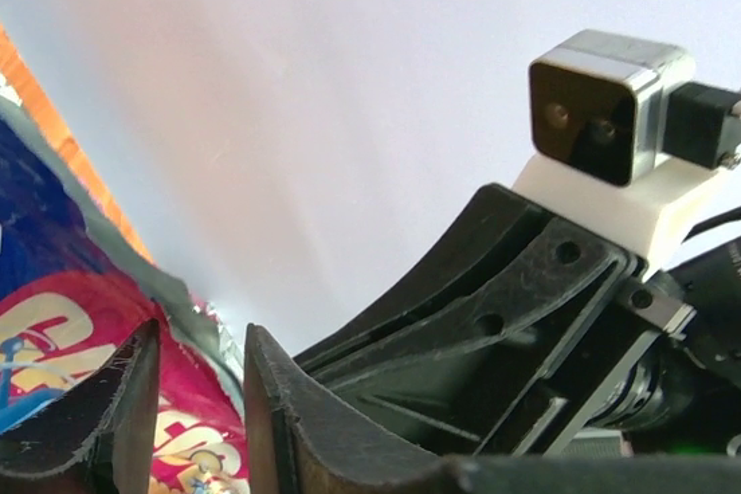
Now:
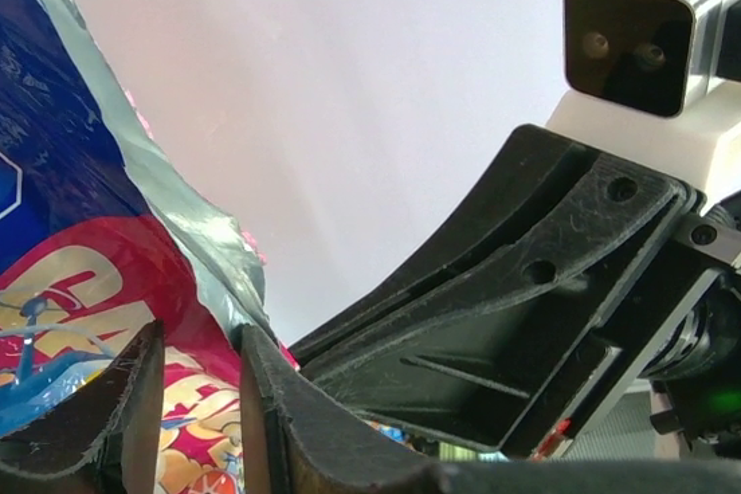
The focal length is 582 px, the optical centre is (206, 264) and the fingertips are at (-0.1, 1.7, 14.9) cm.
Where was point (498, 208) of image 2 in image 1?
[459, 261]
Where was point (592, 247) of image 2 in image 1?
[537, 305]
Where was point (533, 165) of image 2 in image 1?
[493, 223]
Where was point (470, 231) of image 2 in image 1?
[432, 281]
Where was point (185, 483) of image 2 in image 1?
out of view
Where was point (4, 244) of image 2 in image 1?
out of view
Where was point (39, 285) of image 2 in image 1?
[16, 326]
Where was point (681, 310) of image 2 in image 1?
[622, 368]
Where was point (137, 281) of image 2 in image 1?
[106, 327]
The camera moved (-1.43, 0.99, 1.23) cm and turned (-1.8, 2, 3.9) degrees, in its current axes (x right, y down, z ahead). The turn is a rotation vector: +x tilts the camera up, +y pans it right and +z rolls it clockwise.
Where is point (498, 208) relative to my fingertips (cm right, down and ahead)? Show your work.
Same point in image 1: (459, 261)
Lens distortion: small
Without the rotation = (459, 261) rotated by (1.8, -2, -3.9) degrees = (434, 227)
Shift in x = 434 - 498 = -64 px
Pixels from centre = 434 - 206 = 228 px
Depth = (focal length × move right - pixels from centre × move ahead) / shift = (582 × (-1.43) - 228 × 1.23) / (-64) = (-832.26 - 280.44) / (-64) = -1112.7 / (-64) = 17.4 cm
Right of the camera = (x - centre x) × depth / focal length = (498 - 206) × 17.4 / 582 = 8.7 cm
Down from the camera = (y - centre y) × depth / focal length = (208 - 264) × 17.4 / 582 = -1.7 cm
Offset = (right, down, depth) - fingertips = (8.7, -1.7, 17.4) - (-0.1, 1.7, 14.9) = (8.8, -3.4, 2.5) cm
If I closed now, would that point be between the fingertips? no
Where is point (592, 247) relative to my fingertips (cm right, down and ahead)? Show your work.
Same point in image 1: (537, 305)
Lens distortion: small
Without the rotation = (537, 305) rotated by (1.8, -2, -3.9) degrees = (512, 265)
Shift in x = 512 - 592 = -80 px
Pixels from centre = 512 - 206 = 306 px
Depth = (focal length × move right - pixels from centre × move ahead) / shift = (582 × (-1.43) - 306 × 1.23) / (-80) = (-832.26 - 376.38) / (-80) = -1208.64 / (-80) = 15.1 cm
Right of the camera = (x - centre x) × depth / focal length = (592 - 206) × 15.1 / 582 = 10.0 cm
Down from the camera = (y - centre y) × depth / focal length = (247 - 264) × 15.1 / 582 = -0.4 cm
Offset = (right, down, depth) - fingertips = (10.0, -0.4, 15.1) - (-0.1, 1.7, 14.9) = (10.1, -2.1, 0.2) cm
If I closed now, would that point be between the fingertips? no
